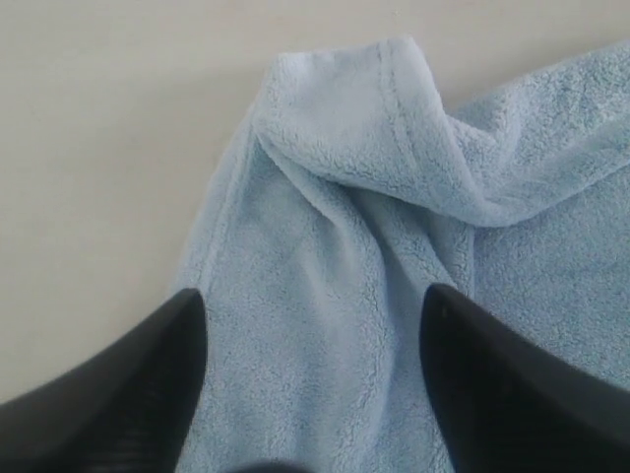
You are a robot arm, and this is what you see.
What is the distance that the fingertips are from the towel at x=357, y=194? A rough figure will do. about 6 inches
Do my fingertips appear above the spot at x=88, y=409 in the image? yes
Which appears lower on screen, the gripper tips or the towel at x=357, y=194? the gripper tips
